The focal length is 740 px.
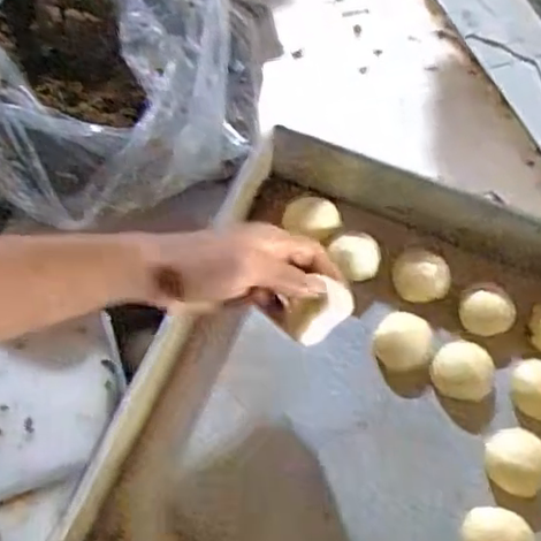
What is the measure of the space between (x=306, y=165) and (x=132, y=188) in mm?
175

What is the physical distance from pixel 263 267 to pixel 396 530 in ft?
0.809

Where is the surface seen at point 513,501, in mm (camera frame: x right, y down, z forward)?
(190, 180, 599)

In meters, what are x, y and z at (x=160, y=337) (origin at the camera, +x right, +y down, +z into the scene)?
(-0.089, 0.054, 0.595)

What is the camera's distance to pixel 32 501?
0.650m

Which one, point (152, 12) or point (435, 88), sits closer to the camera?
point (152, 12)

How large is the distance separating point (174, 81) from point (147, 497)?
15.34 inches

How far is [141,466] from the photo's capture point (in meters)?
0.588

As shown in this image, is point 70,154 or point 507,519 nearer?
point 507,519

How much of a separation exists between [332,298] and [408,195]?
181 millimetres

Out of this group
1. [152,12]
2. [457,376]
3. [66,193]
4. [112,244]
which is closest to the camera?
[112,244]

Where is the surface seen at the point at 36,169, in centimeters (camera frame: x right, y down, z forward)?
(-22.4, -9.6, 69.6)

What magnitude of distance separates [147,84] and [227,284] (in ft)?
1.048

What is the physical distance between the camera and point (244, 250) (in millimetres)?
505

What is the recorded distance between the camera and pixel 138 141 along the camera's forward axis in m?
0.713

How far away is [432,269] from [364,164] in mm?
113

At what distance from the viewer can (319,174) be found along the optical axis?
0.703 m

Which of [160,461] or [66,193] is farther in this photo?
[66,193]

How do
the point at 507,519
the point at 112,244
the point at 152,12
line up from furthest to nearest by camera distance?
the point at 152,12 > the point at 507,519 > the point at 112,244

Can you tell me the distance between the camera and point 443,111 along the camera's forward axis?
87.5 cm

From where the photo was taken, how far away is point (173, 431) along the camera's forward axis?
0.603 meters

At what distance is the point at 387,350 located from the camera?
0.659 meters

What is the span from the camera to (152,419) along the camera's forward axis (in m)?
0.598
